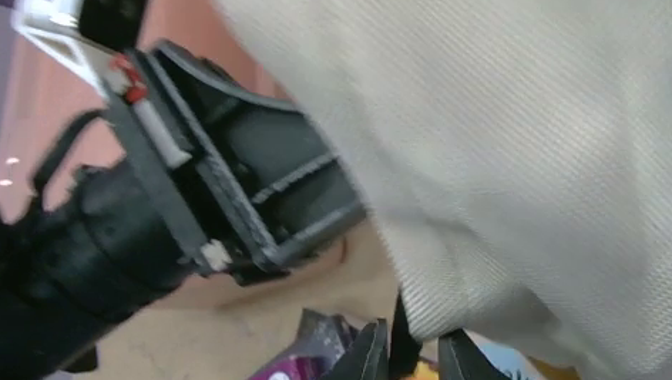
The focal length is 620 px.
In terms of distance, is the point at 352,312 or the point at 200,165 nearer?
the point at 200,165

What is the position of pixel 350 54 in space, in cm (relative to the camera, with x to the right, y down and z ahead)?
(0.4, -2.9, 13.5)

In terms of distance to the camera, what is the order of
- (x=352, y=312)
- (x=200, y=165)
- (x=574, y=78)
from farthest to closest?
1. (x=352, y=312)
2. (x=200, y=165)
3. (x=574, y=78)

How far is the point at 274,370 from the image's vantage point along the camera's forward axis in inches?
18.62

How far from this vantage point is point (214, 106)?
0.254 meters

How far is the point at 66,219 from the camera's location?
0.262m

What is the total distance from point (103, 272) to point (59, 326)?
0.099ft

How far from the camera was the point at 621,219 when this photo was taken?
0.115 meters

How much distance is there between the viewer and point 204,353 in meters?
0.640

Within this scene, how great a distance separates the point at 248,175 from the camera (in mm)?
249

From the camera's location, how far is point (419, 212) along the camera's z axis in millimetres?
138

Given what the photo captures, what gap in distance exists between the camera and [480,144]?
12.4 centimetres

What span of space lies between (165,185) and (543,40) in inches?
6.28

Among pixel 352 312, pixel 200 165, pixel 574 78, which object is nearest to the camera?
pixel 574 78

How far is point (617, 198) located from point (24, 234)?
0.236m

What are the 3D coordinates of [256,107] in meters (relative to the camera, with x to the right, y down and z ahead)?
(-0.031, -0.033, 0.253)

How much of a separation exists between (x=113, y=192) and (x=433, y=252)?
0.528 feet

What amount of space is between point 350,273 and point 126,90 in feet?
1.056

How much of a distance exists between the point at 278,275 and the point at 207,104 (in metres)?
0.075

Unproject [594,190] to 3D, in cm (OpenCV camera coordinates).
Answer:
(5.1, 0.0, 11.6)

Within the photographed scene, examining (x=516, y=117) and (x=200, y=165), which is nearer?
(x=516, y=117)

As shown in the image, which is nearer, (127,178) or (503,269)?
(503,269)

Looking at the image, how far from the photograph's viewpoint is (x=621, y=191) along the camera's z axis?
0.376 ft
